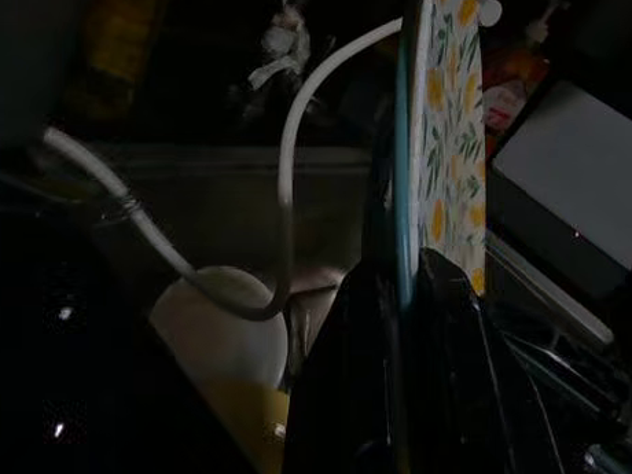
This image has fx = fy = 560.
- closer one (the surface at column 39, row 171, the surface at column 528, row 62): The surface at column 39, row 171
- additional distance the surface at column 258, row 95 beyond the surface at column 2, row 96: 0.227 m
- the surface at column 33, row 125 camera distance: 0.344 m
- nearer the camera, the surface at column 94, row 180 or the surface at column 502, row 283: The surface at column 94, row 180
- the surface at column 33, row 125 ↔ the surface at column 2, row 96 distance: 0.037 m
